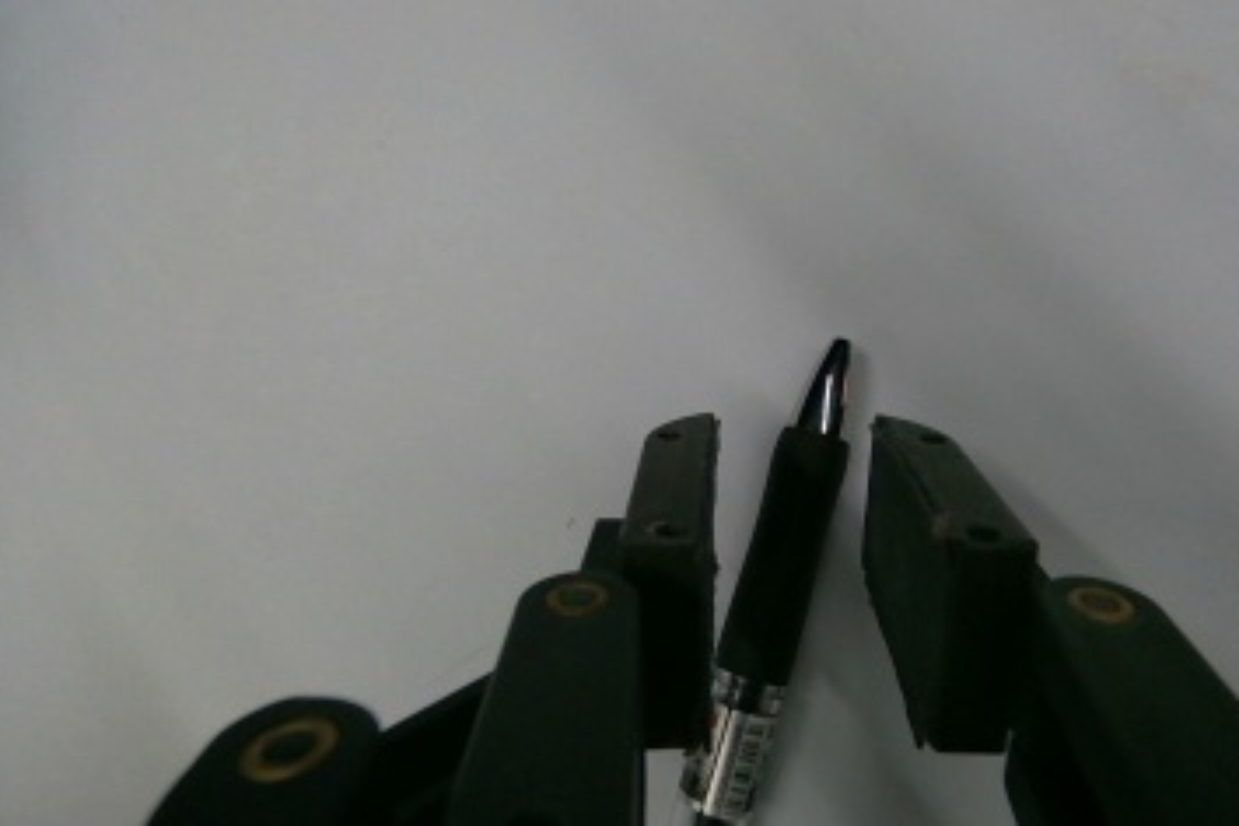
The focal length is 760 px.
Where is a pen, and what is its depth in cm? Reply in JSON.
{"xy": [764, 610], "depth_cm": 11.5}
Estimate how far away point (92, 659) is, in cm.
13.8
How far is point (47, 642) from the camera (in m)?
0.14
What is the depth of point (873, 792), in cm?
11.7
